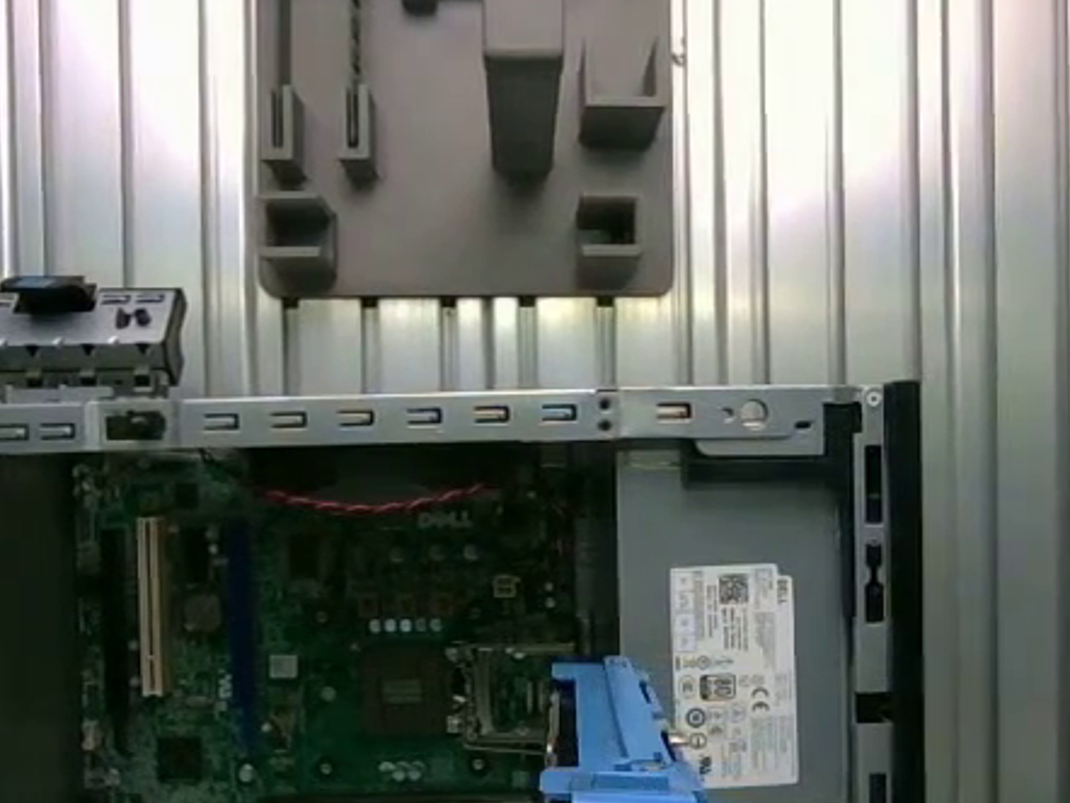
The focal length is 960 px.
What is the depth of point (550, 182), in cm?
47.9
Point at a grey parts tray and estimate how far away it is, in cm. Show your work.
Pixel: (461, 136)
Endpoints: (257, 108), (669, 108)
Size in the image = 669 - 257 = 412 px
True size ~ 19.9 cm
Depth = focal length * true size / size in the image = 960 * 19.9 / 412 = 46.4 cm
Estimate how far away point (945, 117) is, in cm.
49.4
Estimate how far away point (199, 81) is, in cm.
48.1
